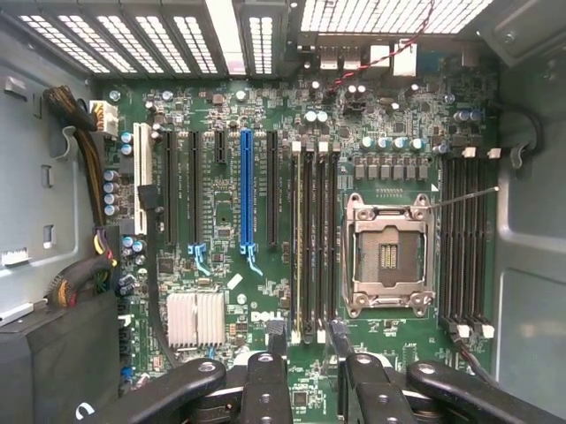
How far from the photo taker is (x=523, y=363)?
0.862 ft

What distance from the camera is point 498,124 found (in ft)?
0.945

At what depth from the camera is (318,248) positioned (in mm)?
285

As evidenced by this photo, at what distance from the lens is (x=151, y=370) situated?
0.288 m

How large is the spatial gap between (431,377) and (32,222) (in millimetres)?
226

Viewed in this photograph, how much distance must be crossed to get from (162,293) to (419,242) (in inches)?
8.53

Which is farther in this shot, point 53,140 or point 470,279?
point 470,279

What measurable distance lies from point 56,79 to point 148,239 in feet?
0.410

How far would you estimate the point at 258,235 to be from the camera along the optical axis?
286 millimetres

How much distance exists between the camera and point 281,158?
283mm

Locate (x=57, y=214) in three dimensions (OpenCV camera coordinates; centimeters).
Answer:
(-15.1, -0.1, 23.3)

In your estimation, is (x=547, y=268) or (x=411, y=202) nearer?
(x=547, y=268)

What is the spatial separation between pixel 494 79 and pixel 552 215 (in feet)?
0.404

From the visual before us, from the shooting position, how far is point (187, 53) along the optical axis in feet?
0.756

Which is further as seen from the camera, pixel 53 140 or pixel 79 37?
pixel 53 140

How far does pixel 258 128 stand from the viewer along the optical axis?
282 mm

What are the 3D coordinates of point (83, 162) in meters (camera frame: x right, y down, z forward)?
(-0.151, -0.041, 0.263)
